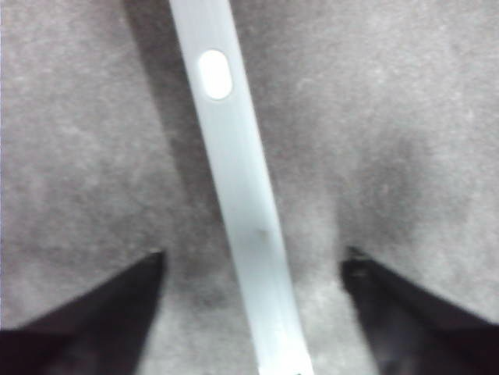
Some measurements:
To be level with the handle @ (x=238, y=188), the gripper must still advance 1.0 centimeters.
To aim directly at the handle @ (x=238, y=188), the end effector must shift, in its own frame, up.
